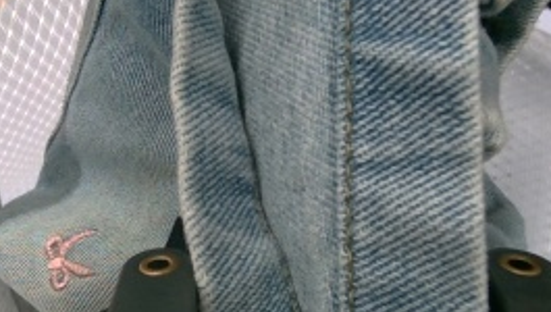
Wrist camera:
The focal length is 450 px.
Could you estimate how far the point at column 348, row 300 is from the camera? A rough figure will do.
3 inches
From the camera, how far is the point at column 265, row 113?
1: 8 inches
2: 5 inches
3: 3 inches
3
How far does the point at column 344, row 65 lie from the point of view of this shot?
1: 5 inches
2: 9 inches
3: 3 inches
3
Need depth of the point at column 50, row 273 from the camera.
1: 2 inches
2: 8 inches
3: 4 inches
4: 17 inches
3
What is the depth value of the point at column 265, row 263?
1: 5 inches
2: 2 inches
3: 3 inches
4: 8 inches
3
